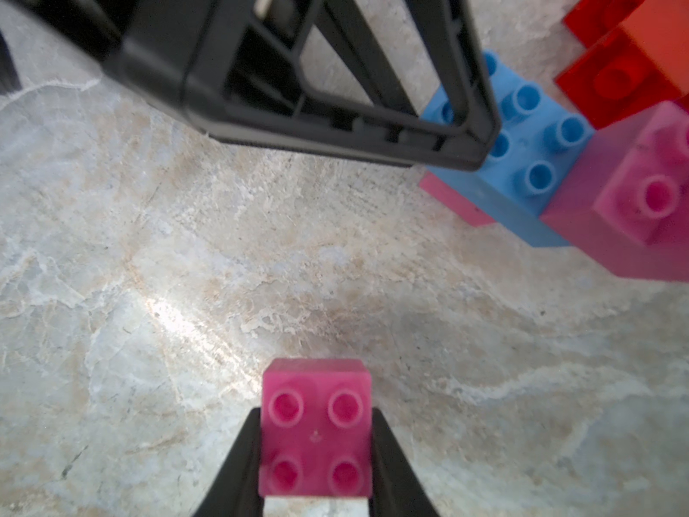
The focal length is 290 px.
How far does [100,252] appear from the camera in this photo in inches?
5.18

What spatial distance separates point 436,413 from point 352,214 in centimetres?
9.3

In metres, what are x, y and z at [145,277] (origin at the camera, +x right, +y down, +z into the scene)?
(-0.096, 0.008, 0.132)

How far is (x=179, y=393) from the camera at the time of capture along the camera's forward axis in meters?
0.132

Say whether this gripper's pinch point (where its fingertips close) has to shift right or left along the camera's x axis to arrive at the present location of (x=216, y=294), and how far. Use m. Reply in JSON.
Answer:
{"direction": "left", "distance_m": 0.054}

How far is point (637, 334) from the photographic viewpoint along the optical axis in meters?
0.138

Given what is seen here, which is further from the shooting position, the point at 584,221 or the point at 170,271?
the point at 170,271

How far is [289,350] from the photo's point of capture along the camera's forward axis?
0.134 metres

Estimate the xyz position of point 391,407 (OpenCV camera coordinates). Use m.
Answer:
(0.021, 0.064, 0.135)

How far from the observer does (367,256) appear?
13.5 cm

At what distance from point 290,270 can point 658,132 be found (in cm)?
12.3

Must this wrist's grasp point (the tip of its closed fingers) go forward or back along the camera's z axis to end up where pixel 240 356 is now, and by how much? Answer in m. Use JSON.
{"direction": "forward", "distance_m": 0.038}

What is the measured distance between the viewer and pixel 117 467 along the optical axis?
0.131 meters

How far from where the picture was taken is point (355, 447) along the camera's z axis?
8.4 centimetres

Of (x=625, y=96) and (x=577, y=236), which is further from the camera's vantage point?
(x=625, y=96)

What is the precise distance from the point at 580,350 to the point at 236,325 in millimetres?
156

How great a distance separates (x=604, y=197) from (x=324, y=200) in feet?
0.310

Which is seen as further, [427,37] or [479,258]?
[479,258]

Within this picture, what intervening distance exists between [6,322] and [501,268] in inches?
9.38

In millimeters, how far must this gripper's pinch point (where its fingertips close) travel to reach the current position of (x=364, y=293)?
56

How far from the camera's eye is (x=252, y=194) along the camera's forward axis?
0.134 m

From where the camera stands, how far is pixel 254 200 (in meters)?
0.134

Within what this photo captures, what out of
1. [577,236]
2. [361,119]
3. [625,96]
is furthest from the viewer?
[625,96]

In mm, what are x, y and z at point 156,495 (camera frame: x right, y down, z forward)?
(-90, 105, 132)

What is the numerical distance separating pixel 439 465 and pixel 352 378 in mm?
83

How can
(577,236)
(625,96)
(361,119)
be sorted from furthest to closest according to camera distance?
(625,96), (577,236), (361,119)

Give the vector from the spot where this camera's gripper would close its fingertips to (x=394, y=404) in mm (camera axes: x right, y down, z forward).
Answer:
(29, 12, 40)
